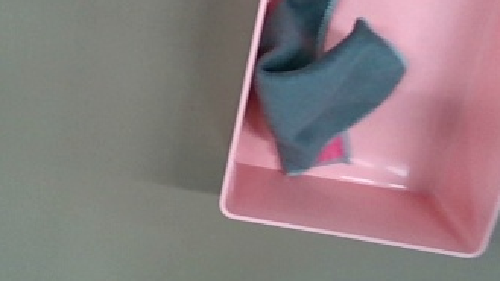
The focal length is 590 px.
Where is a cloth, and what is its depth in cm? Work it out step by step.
Position in the image: (315, 91)
Opposite edges: (258, 96), (394, 49)
Span in the image = sqrt((394 - 258)^2 + (96 - 49)^2) = 144 px
Real span ≈ 12.7 cm
Distance = focal length * real span / span in the image = 590 * 12.7 / 144 = 52.0 cm
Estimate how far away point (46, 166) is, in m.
0.620
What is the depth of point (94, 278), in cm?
65.9
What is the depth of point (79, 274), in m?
0.658
